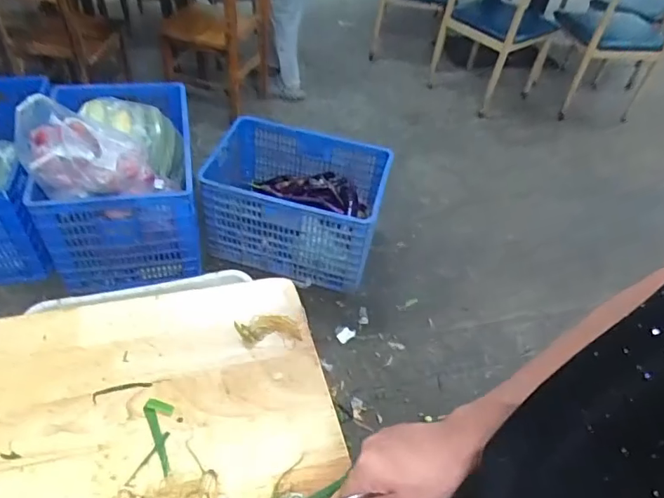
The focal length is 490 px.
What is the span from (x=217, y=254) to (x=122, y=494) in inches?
49.32

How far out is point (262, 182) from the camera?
1.93 meters

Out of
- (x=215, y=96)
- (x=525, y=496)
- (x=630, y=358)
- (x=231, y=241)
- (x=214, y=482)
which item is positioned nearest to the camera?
(x=630, y=358)

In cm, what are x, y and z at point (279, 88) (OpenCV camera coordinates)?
(-30.0, -90.7, 278.1)

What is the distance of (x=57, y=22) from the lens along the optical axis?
7.235 ft

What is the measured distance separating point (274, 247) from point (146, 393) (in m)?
1.08

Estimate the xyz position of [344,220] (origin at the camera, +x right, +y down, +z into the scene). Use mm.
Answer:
(39, -88, 1530)

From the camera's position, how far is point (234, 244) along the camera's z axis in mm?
1748

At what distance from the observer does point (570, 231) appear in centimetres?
202.2

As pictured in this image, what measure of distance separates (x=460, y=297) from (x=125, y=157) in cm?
122.4

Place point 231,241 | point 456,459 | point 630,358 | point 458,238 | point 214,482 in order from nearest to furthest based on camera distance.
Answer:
point 630,358 → point 456,459 → point 214,482 → point 231,241 → point 458,238

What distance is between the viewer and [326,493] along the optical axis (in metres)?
0.58

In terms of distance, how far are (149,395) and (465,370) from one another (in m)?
1.02

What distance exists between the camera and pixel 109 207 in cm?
143.5

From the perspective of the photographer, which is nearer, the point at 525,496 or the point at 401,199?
the point at 525,496

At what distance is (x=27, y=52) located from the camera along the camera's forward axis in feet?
6.80

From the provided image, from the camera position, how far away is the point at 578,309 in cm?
172.3

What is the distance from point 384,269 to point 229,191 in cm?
65.2

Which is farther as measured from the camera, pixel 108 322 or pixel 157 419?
pixel 108 322

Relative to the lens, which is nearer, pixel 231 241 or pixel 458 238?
pixel 231 241

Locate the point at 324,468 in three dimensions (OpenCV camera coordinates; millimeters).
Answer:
(-9, 272, 605)

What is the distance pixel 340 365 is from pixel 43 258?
101.2cm

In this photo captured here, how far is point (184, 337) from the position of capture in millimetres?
715
